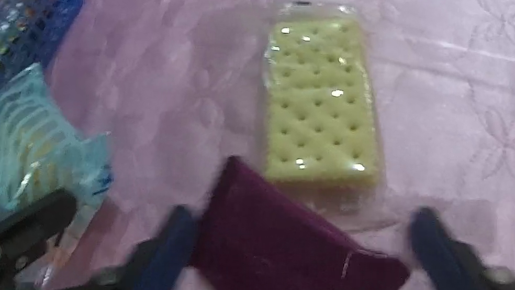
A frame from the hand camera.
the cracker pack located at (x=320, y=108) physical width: 1.7 inches
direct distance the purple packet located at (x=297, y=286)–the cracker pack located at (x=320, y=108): 2.6 inches
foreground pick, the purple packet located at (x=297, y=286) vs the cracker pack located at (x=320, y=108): The purple packet
